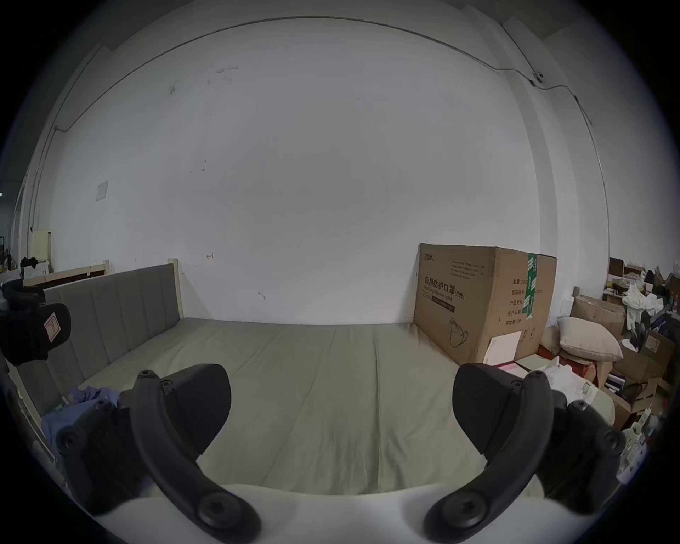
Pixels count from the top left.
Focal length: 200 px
Q: Is the surface at column 397, row 312 nearer than 71 centimetres to the camera or not?
A: no
Q: i need the depth for the surface at column 289, row 294
A: Around 111.1 centimetres.
Q: How much is the distance from the surface at column 468, row 226 to the surface at column 298, row 98?
A: I get 136.9 centimetres.
Q: How far apart, point to point, are the surface at column 464, row 174 and the surface at column 289, row 294?
A: approx 136.1 centimetres
Q: Estimate depth: the surface at column 298, row 98.
A: 94.0 centimetres, roughly.
